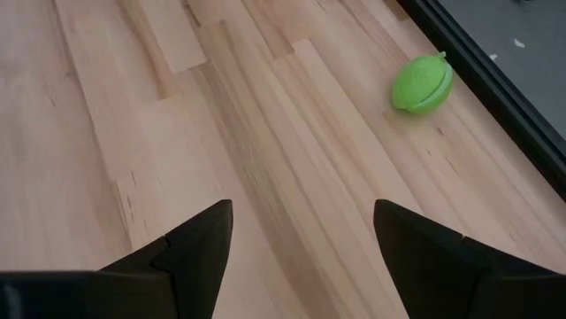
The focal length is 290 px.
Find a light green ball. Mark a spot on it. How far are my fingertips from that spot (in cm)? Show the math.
Where the fingertips would meet: pixel (308, 211), depth ≈ 10.9 cm
Light green ball: pixel (423, 81), depth ≈ 27.9 cm
Ahead = object depth − fingertip depth = 27.9 − 10.9 = 17.0 cm
Right of the fingertips ≈ 12.8 cm
Down from the fingertips ≈ -9.7 cm
Total distance = √(ahead² + right² + down²) = √(17.0² + 12.8² + (-9.7)²) = 23.4 cm
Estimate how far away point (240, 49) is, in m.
0.33
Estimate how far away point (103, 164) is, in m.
0.28
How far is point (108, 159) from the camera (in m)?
0.28
